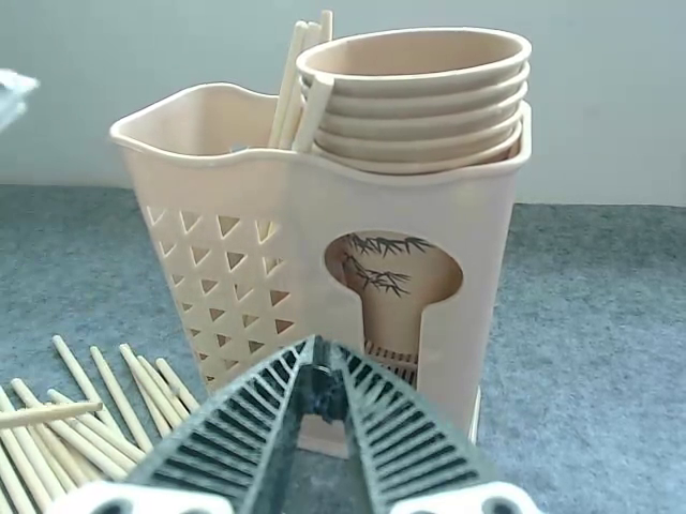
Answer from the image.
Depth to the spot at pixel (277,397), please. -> 4.1 inches.
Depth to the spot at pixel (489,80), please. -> 5.2 inches.
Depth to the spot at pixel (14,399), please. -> 10.8 inches.
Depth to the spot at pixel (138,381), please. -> 11.1 inches.
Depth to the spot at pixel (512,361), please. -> 11.4 inches.
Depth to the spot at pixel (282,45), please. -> 16.4 inches.
